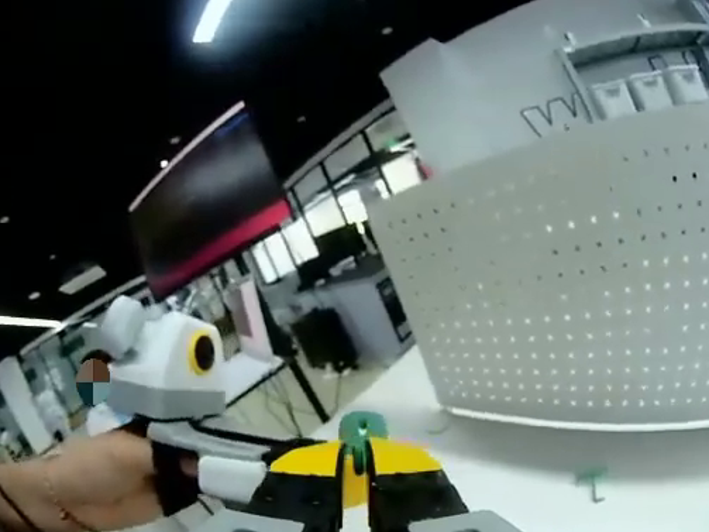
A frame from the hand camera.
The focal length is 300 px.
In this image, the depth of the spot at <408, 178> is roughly 146.7 in.
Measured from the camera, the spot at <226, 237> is 27.9 in away.
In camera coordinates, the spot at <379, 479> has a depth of 2.7 in.
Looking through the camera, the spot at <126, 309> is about 5.4 in away.
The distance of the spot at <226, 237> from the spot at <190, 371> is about 24.5 in.
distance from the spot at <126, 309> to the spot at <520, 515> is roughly 16.5 in
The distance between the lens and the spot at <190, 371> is 5.8 in.
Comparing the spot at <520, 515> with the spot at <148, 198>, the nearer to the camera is the spot at <520, 515>.
